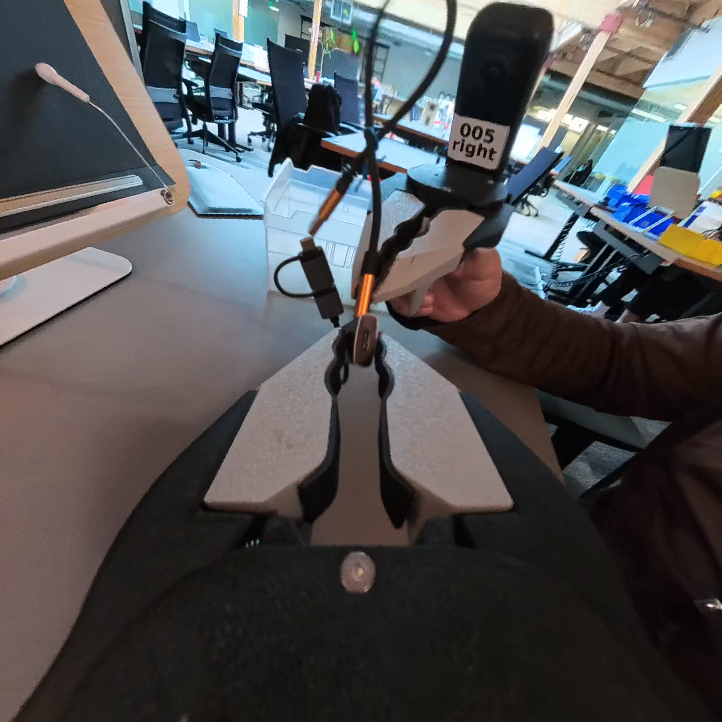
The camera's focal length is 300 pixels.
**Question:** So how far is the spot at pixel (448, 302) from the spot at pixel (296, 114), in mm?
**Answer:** 2178 mm.

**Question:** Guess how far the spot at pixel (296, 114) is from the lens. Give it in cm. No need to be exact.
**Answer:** 184 cm.

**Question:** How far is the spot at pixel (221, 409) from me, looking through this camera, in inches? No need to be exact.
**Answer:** 9 in.

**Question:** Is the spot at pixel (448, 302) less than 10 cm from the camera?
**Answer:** No.

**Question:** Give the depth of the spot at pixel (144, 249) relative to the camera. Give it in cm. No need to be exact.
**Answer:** 36 cm.

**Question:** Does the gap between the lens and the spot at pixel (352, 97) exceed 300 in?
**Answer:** No.

